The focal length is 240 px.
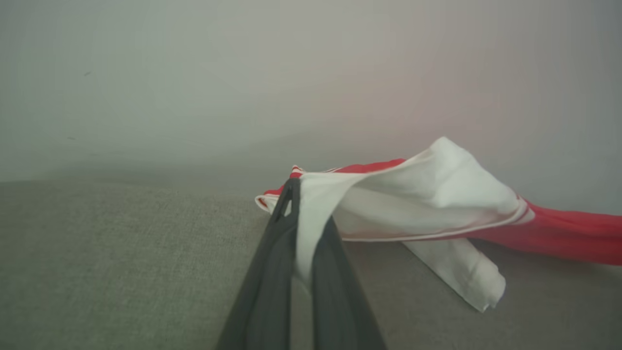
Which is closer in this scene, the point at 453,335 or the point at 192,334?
the point at 192,334

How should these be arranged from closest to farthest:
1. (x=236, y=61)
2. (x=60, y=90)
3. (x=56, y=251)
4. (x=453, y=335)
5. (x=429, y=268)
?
(x=56, y=251)
(x=453, y=335)
(x=429, y=268)
(x=236, y=61)
(x=60, y=90)

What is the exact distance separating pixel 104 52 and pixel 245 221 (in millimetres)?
306

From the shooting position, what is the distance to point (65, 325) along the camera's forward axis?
0.453 ft

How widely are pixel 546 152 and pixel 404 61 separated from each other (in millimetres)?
287

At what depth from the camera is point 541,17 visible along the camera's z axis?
0.248 metres

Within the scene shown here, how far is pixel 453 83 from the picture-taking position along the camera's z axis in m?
0.303

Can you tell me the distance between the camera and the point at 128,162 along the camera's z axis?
1.227ft

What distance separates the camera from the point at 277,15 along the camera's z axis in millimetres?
268

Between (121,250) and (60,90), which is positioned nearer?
(121,250)

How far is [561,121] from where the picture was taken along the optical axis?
0.325 metres

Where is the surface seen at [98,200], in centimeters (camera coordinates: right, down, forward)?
(-19.8, 3.1, 21.6)

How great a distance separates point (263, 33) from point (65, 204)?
0.266 m

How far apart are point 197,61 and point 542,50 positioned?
1.405 ft

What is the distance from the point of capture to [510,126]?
0.336 meters

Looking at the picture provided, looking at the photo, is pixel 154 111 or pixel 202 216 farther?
pixel 154 111

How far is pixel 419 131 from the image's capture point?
352mm

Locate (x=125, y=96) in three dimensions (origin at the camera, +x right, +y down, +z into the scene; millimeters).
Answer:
(-275, -105, 347)

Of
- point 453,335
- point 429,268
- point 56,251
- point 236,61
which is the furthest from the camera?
point 236,61

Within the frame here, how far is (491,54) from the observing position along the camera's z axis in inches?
10.89

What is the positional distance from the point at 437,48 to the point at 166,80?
35.6 cm

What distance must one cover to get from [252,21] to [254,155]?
196 millimetres

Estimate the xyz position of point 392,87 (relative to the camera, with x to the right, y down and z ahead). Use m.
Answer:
(0.109, -0.105, 0.312)
